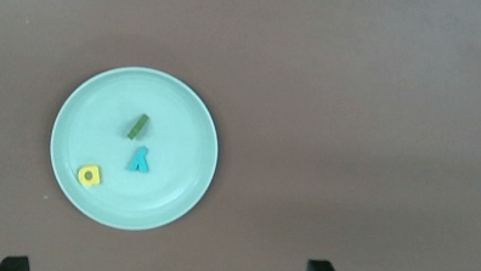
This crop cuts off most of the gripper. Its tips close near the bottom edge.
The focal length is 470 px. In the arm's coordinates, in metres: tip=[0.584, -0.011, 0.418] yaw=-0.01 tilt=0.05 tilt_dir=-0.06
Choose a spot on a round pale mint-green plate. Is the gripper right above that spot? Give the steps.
Round pale mint-green plate: pixel (96, 118)
Spot straight below the gripper: (174, 108)
Gap right in the picture ≈ -0.095 m
Gap up in the picture ≈ -0.011 m
Picture right, in the arm's axes = (cos(yaw), sin(yaw)) = (cos(-0.01), sin(-0.01)) = (1.000, -0.010)
Picture up, in the arm's axes = (-sin(yaw), cos(yaw)) = (0.010, 1.000)
Move = gap right · picture right + gap up · picture up = -0.095 · (1.000, -0.010) + (-0.011) · (0.010, 1.000) = (-0.095, -0.010) m
Target = tip + move = (0.584, -0.011) + (-0.095, -0.010) = (0.489, -0.021) m
Length of the move = √((-0.095)² + (-0.010)²) = 0.096 m
Lined up (within 0.02 m)? 0.096 ≥ 0.02, so no
